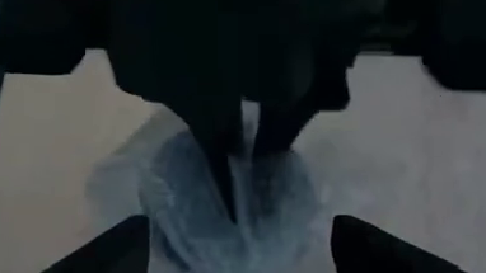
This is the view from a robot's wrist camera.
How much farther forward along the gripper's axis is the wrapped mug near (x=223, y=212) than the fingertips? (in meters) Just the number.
0.073
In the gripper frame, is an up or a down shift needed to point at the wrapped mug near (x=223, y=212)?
down
